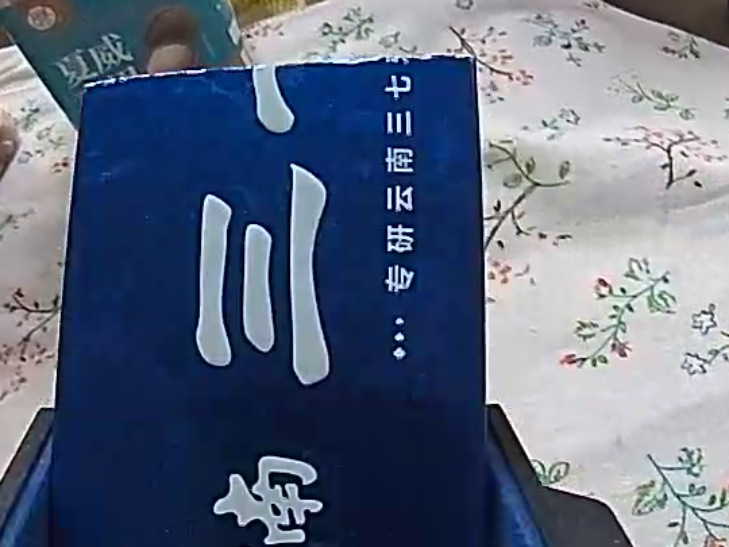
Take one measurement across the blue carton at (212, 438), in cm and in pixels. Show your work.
True size ≈ 5.5 cm
Edge pixels: (55, 433), (485, 447)
Apparent size = √((485 − 55)² + (447 − 433)²) = 430 px
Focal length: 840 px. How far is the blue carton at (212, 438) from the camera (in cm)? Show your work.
Distance = focal length × true size ÷ apparent size = 840 × 5.5 ÷ 430 = 10.7 cm
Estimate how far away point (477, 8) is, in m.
0.41
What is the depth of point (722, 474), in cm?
23.1
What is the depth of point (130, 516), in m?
0.10
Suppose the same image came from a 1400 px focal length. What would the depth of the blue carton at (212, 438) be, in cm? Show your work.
Distance = focal length × true size ÷ apparent size = 1400 × 5.5 ÷ 430 = 17.9 cm
